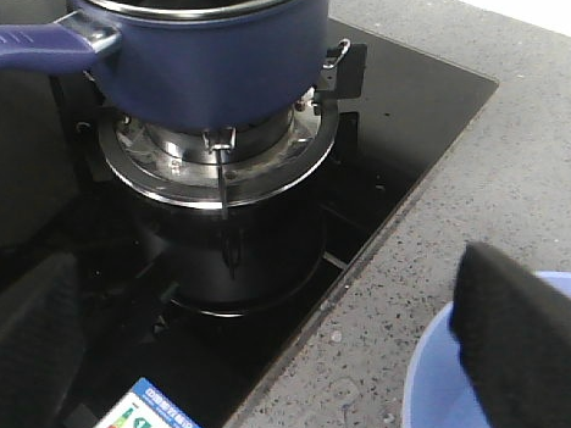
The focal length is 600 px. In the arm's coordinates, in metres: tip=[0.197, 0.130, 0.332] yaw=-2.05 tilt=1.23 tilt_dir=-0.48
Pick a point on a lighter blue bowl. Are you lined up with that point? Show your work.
Lighter blue bowl: pixel (441, 404)
Spot straight below the gripper: below the image
Error right in the image ≈ 0.072 m
Error up in the image ≈ 0.060 m
Image right, in the arm's axes = (cos(yaw), sin(yaw)) = (cos(-2.05), sin(-2.05)) = (-0.461, -0.887)
Image up, in the arm's axes = (-sin(yaw), cos(yaw)) = (0.887, -0.461)
Move = error right × image right + error up × image up = 0.072 × (-0.461, -0.887) + 0.060 × (0.887, -0.461) = (0.020, -0.092) m
New position = tip + move = (0.197, 0.130) + (0.020, -0.092) = (0.217, 0.038) m
Length of the move = √(0.020² + (-0.092)²) = 0.094 m
Lined up (within 0.02 m)? 0.094 ≥ 0.02, so no
